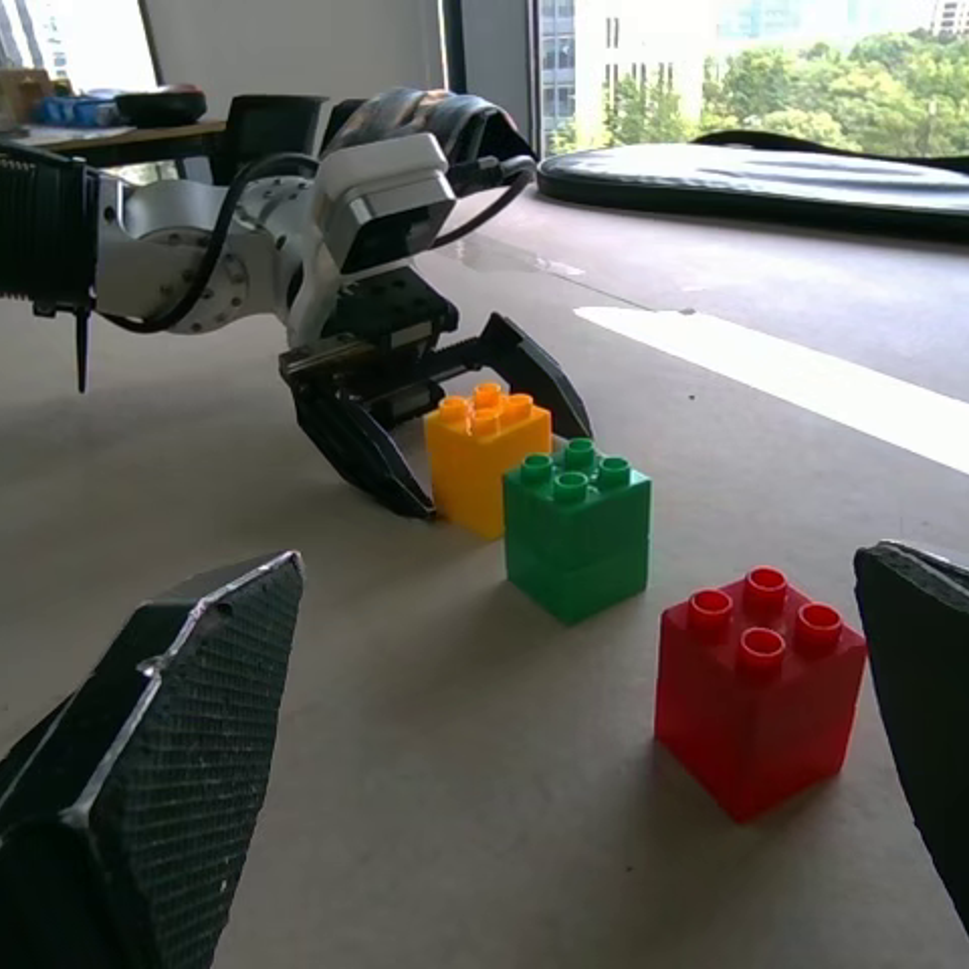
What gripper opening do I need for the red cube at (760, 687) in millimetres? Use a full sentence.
The red cube at (760, 687) has a width of 51 millimeters.
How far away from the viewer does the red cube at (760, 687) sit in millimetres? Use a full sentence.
The camera is separated from the red cube at (760, 687) by 157 millimeters.
